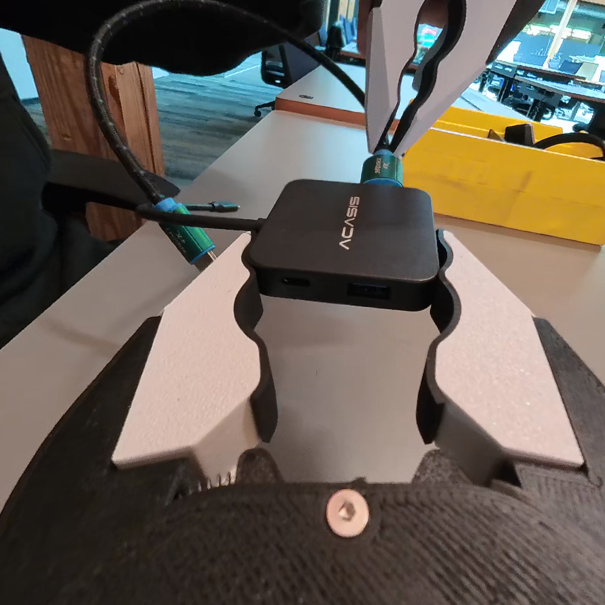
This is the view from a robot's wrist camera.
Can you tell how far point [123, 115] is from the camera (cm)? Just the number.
81.1

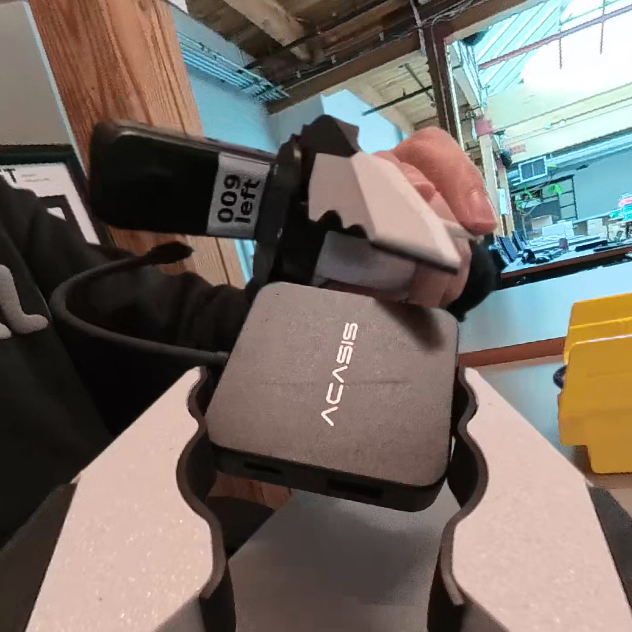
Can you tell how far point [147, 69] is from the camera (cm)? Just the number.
95.6

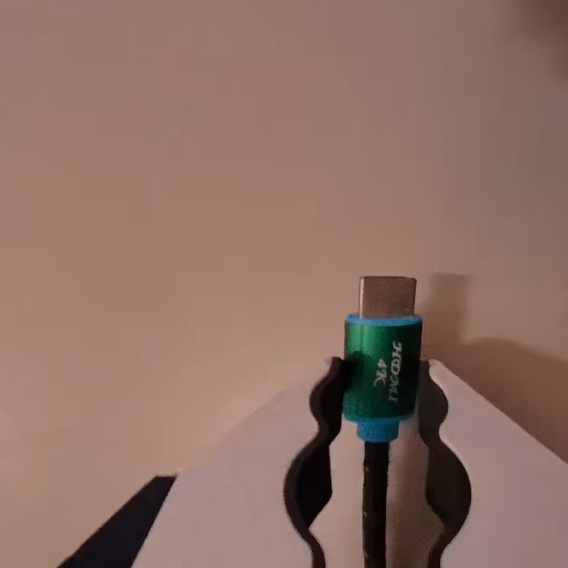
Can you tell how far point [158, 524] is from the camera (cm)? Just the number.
8.5

